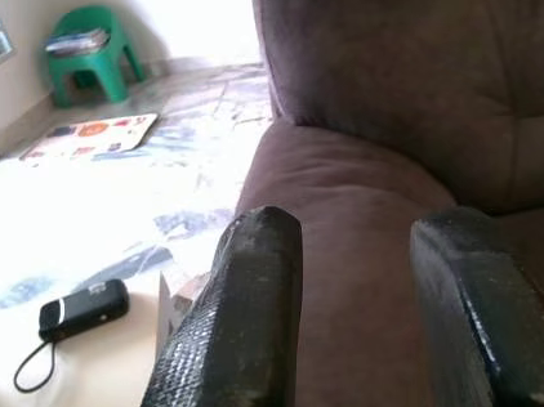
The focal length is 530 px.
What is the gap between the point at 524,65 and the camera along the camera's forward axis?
0.62 m

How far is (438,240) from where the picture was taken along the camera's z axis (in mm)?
79

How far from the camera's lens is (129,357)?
729 millimetres

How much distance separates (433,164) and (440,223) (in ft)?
1.99

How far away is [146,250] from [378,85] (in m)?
1.09

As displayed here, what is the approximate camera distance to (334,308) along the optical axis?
1.275 feet

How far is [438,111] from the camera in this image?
639 mm

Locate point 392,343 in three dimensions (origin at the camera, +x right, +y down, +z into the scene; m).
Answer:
(0.085, 0.098, 0.361)

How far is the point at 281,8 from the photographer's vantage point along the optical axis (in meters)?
0.68

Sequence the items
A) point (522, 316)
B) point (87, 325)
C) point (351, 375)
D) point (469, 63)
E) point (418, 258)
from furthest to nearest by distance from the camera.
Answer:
point (87, 325) → point (469, 63) → point (351, 375) → point (418, 258) → point (522, 316)

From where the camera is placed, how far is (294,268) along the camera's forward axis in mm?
77

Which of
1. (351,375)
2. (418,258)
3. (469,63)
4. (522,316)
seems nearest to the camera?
(522,316)

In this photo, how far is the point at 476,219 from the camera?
0.278 feet

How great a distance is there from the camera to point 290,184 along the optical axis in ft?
1.93

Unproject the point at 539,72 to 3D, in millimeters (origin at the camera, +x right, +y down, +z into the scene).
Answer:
(337, -166, 624)

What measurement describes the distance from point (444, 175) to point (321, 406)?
429 millimetres

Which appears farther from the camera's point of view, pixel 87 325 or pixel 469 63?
pixel 87 325

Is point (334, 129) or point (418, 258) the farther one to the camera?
point (334, 129)

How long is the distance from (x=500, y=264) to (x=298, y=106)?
64.8 cm

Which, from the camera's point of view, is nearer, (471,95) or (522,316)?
(522,316)

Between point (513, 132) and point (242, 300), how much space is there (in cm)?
66.7

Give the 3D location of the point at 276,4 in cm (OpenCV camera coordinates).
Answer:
(0.6, -26.2, 68.1)

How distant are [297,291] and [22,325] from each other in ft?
2.83
